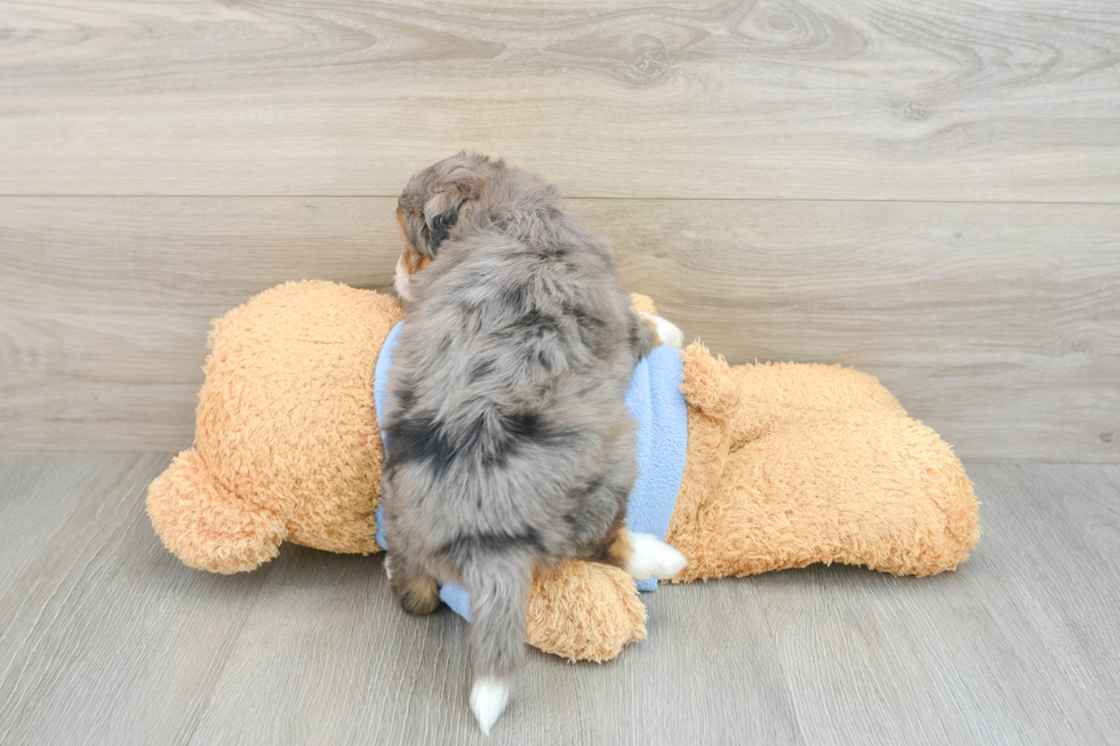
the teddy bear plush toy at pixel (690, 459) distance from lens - 29.1 inches
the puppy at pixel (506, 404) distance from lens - 24.7 inches
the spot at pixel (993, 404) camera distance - 35.2 inches
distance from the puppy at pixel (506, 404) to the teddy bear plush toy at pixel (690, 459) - 7.1 inches
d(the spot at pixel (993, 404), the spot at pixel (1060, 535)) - 5.3 inches
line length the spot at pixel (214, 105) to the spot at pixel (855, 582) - 25.1 inches
